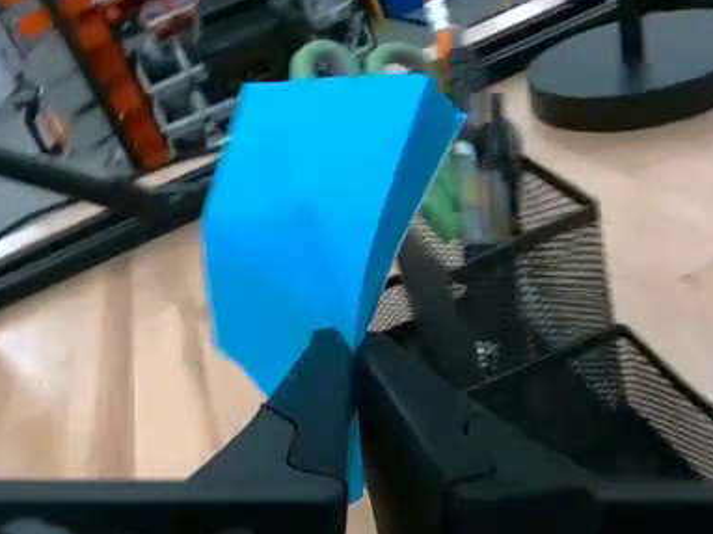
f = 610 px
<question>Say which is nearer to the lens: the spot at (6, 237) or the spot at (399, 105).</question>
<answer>spot at (399, 105)</answer>
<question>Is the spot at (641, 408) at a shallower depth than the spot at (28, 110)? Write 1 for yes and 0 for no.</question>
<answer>1</answer>
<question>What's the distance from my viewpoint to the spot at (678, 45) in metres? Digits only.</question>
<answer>0.44</answer>
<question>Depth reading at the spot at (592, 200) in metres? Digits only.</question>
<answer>0.19</answer>
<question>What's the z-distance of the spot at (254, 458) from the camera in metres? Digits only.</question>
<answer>0.06</answer>
